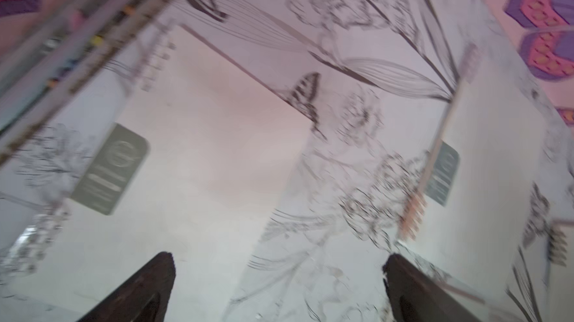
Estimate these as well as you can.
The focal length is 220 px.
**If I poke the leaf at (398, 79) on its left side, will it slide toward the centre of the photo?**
No

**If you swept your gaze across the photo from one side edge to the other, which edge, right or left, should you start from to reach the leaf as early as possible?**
Right

